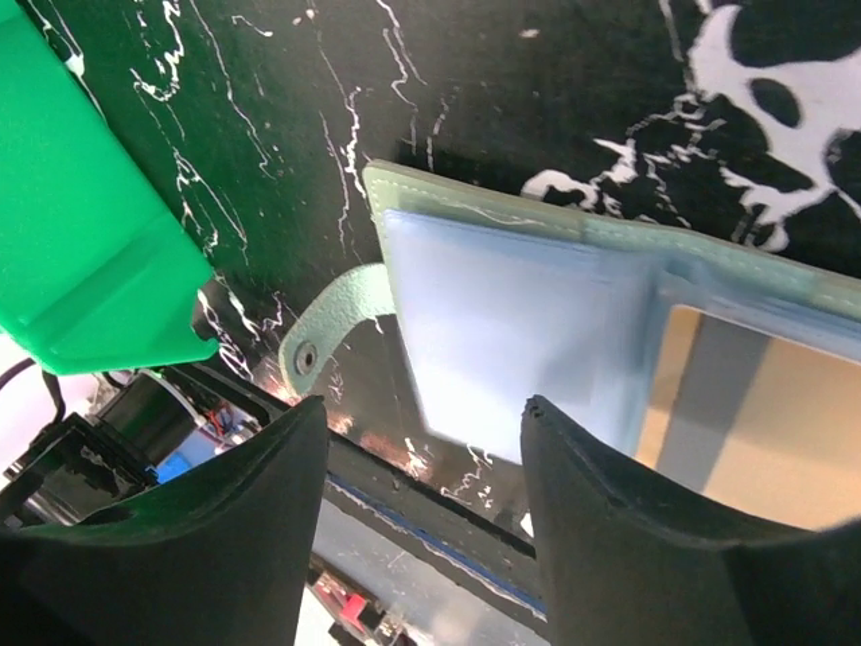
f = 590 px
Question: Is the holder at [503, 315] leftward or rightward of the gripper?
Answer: Right

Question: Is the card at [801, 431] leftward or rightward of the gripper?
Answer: Right

